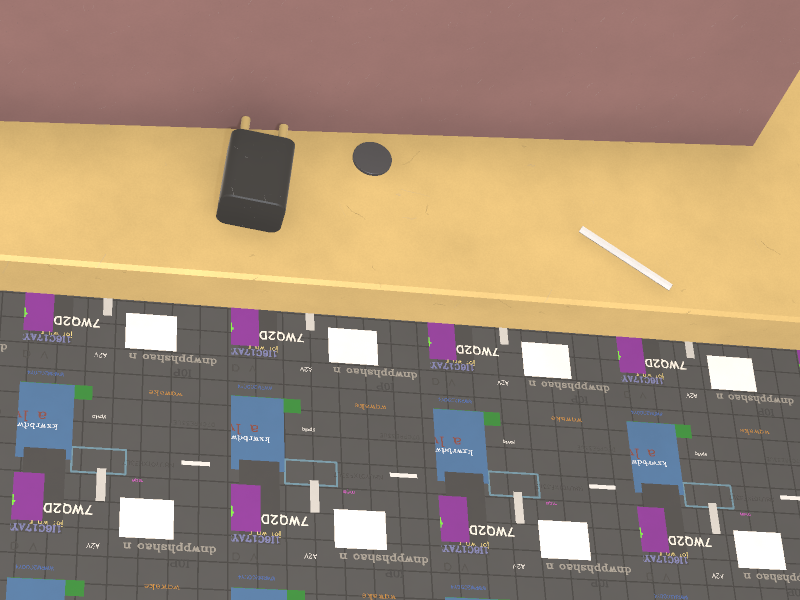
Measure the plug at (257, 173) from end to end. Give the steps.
True span ≈ 4.7 cm
Endpoints: (248, 227), (264, 133)
Apparent span = √((264 - 248)² + (227 - 133)²) = 95 px
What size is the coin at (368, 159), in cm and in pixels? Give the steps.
True span ≈ 2.0 cm
Endpoints: (352, 159), (391, 159)
Apparent span = 391 - 352 = 39 px
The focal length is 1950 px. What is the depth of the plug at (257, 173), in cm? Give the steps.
Distance from the camera = focal length × true span / apparent span = 1950 × 4.7 / 95 = 96.5 cm
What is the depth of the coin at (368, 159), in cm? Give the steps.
Distance from the camera = focal length × true span / apparent span = 1950 × 2.0 / 39 = 100.0 cm
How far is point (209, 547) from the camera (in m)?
1.650
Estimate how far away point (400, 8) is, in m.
0.909
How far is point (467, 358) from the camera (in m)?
1.808
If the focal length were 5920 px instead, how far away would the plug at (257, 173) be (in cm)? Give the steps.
Distance from the camera = focal length × true span / apparent span = 5920 × 4.7 / 95 = 292.9 cm
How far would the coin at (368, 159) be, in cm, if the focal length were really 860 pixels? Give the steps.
Distance from the camera = focal length × true span / apparent span = 860 × 2.0 / 39 = 44.1 cm
